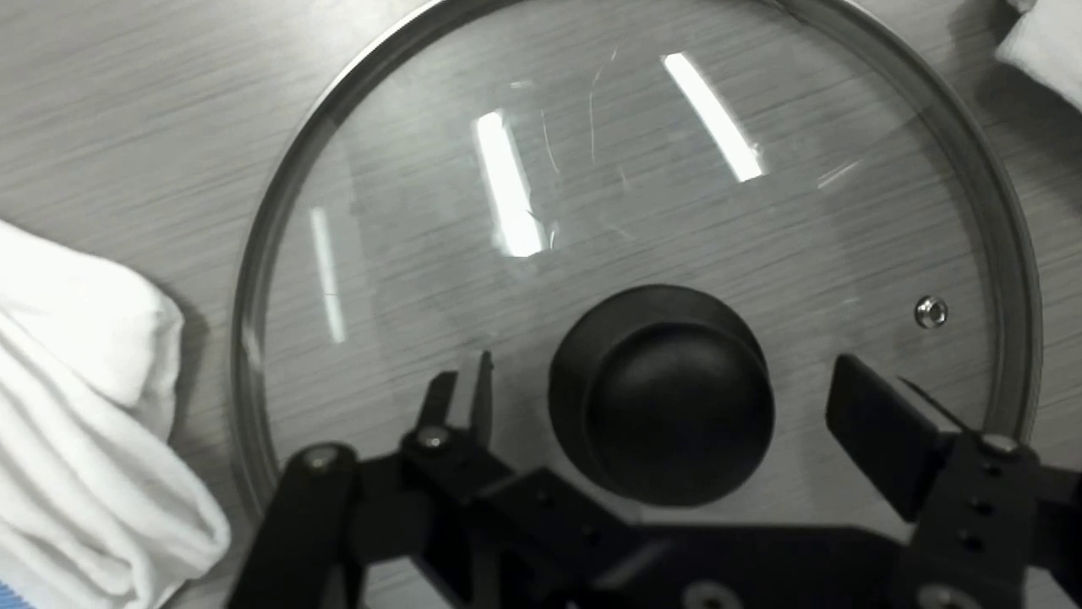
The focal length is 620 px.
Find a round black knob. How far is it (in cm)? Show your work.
Location: (659, 381)
Endpoints: (549, 395), (772, 395)
Size in pixels = 772 − 549 = 223 px
Actual size ≈ 5.6 cm
Distance = focal length × actual size / size in pixels = 620 × 5.6 / 223 = 15.6 cm
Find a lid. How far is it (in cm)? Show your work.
Location: (558, 153)
Endpoints: (247, 246), (1034, 268)
Size in pixels = √((1034 − 247)² + (268 − 246)²) = 787 px
Actual size ≈ 24.5 cm
Distance = focal length × actual size / size in pixels = 620 × 24.5 / 787 = 19.3 cm
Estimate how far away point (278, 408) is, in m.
0.201
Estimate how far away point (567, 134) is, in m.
0.191
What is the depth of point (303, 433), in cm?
20.2
